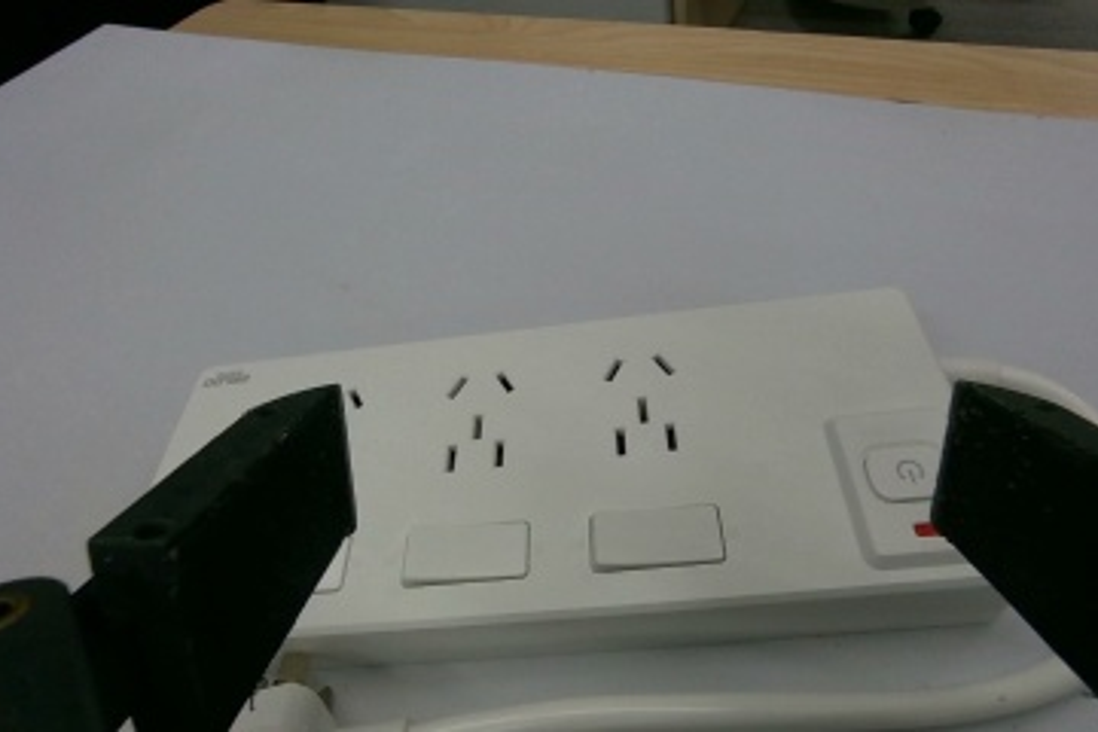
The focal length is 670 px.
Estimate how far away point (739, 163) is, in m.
0.273
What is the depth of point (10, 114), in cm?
41.5
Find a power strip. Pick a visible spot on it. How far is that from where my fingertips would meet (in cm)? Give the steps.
Where the fingertips would meet: at (636, 404), depth ~ 11.2 cm
Power strip: at (581, 459), depth ~ 16.4 cm
Forward = object depth - fingertip depth = 16.4 - 11.2 = 5.2 cm
Right of the fingertips ~ -1.0 cm
Down from the fingertips ~ 1.7 cm
Straight-line distance = sqrt(forward**2 + right**2 + down**2) = sqrt(5.2**2 + (-1.0)**2 + 1.7**2) = 5.6 cm
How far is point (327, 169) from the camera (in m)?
0.318
